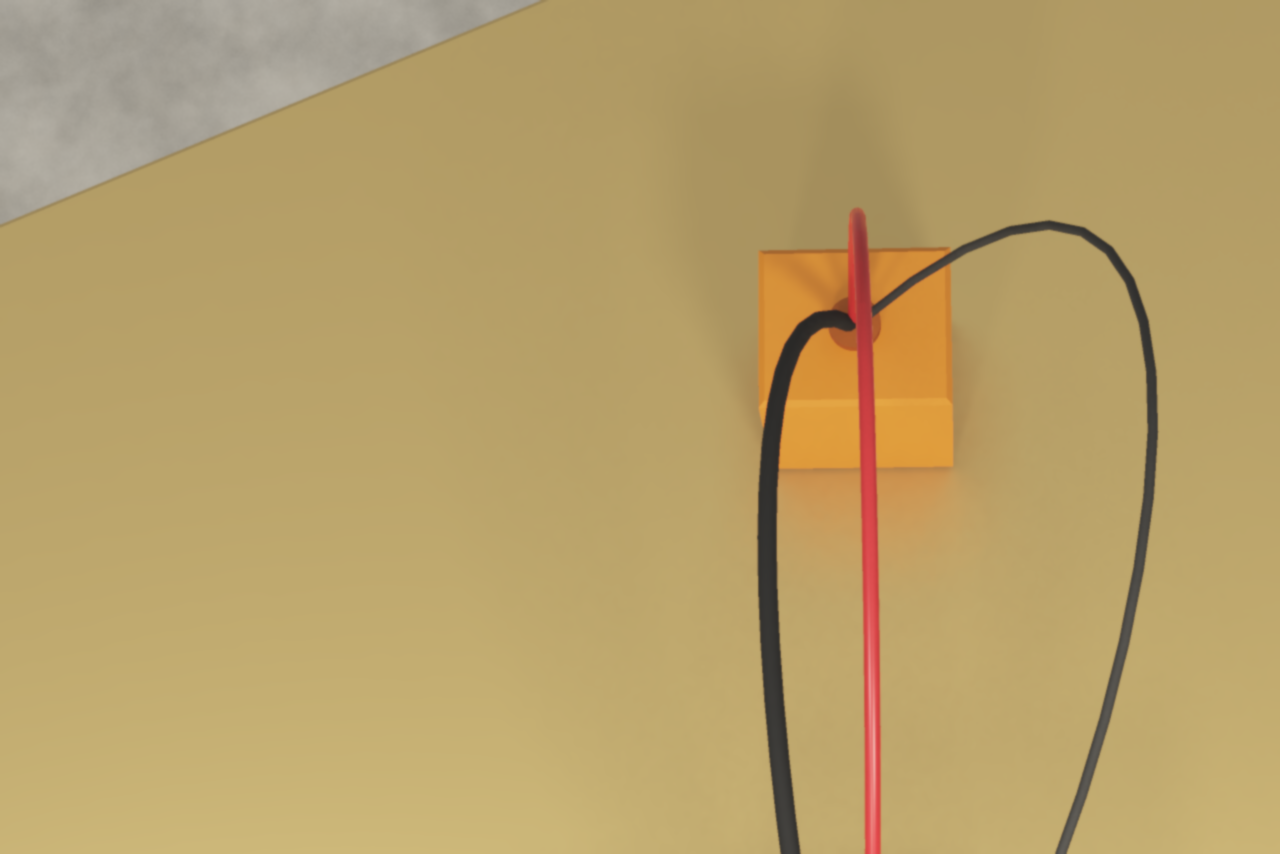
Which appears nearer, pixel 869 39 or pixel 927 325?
pixel 927 325

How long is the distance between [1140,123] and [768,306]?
188mm

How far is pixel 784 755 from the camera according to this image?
3.525ft

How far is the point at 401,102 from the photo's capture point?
1353mm

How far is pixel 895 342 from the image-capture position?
3.989 ft

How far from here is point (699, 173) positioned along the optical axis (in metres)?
1.34

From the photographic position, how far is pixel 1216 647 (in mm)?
1277

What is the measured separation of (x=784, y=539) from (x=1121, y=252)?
16.3cm

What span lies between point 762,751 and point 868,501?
0.959ft

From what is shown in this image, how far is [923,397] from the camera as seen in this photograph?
3.972 feet

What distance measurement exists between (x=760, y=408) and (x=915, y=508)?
0.348ft

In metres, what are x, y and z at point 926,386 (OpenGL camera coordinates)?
(0.096, 0.014, -1.211)

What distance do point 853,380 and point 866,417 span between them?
0.661 ft

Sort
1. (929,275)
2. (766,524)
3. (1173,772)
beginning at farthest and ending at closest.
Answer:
(1173,772) → (929,275) → (766,524)

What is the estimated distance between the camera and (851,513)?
1.30 m

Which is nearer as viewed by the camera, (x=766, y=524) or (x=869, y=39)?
(x=766, y=524)

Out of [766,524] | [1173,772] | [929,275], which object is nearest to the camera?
[766,524]

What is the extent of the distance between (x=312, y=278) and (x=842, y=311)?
0.23 metres

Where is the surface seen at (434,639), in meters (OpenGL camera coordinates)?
(-0.074, -0.077, -1.302)

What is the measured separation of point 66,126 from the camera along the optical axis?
7.553 ft

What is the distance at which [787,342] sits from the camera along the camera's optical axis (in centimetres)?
116.2

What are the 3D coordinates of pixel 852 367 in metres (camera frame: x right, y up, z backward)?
(0.072, 0.020, -1.215)
